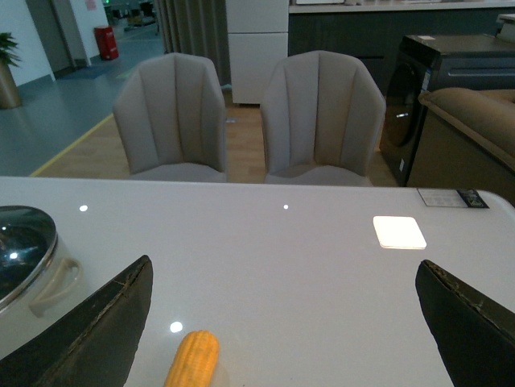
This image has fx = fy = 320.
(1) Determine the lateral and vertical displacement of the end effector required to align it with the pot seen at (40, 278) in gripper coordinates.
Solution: 26.2 centimeters to the left and 19.8 centimeters down.
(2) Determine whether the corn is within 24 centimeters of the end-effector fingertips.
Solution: Nope.
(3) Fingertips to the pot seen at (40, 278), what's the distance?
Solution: 38.2 centimeters.
